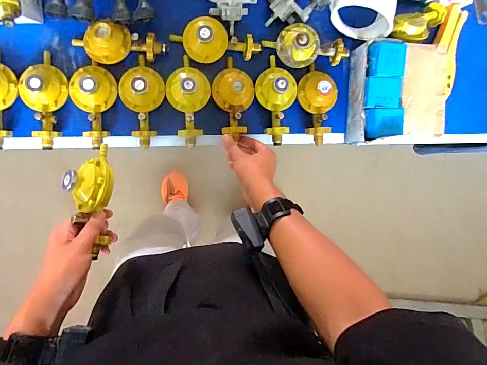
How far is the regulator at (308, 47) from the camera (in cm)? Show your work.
Opposite edges: (262, 46), (342, 39)
True size ≈ 15.8 cm
Size in the image = √((342 - 262)² + (46 - 39)²) = 80 px
Focal length ≈ 320 px
Depth = focal length · true size / size in the image = 320 · 15.8 / 80 = 63.2 cm
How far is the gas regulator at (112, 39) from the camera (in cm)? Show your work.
Opposite edges: (87, 27), (164, 52)
True size ≈ 15.0 cm
Size in the image = √((164 - 87)² + (52 - 27)²) = 81 px
Depth = focal length · true size / size in the image = 320 · 15.0 / 81 = 59.3 cm
